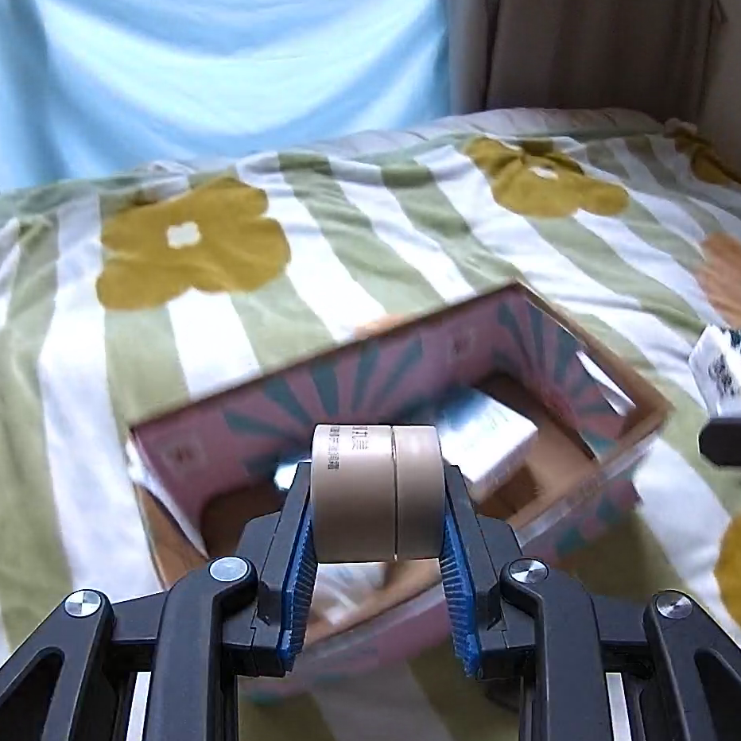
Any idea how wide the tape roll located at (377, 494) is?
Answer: 3 centimetres.
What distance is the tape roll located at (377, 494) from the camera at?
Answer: 10 centimetres.
